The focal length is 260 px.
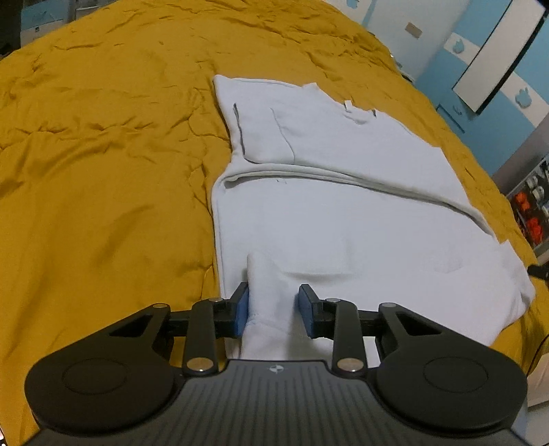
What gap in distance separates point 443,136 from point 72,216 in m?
0.873

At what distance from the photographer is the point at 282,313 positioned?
0.147m

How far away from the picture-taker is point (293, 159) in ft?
0.907

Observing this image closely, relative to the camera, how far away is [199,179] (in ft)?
0.721

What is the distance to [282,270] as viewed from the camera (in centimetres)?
17.8

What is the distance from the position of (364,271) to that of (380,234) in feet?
0.210

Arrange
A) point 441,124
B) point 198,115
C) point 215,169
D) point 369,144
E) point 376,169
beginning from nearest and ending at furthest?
point 215,169
point 198,115
point 376,169
point 369,144
point 441,124

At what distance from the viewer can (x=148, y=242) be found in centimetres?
16.3

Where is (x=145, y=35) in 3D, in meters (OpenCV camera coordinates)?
(-0.301, -0.457, 0.409)

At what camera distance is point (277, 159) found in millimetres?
266

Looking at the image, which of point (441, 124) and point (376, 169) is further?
point (441, 124)

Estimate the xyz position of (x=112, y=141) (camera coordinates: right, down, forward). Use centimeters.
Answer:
(-16.3, -8.9, 20.7)

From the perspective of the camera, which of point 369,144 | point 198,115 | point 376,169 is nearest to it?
point 198,115

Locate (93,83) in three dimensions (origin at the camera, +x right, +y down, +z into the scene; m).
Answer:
(-0.264, -0.213, 0.254)

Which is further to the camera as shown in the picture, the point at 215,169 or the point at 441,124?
the point at 441,124

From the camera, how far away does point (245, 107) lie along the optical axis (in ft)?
1.021

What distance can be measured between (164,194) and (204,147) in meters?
0.084

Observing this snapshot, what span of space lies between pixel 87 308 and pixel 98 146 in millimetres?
158

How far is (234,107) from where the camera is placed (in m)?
0.305

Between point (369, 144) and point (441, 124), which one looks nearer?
point (369, 144)

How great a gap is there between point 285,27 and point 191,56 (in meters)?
0.764

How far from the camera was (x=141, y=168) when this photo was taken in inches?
7.90

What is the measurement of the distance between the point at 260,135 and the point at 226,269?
0.584 ft
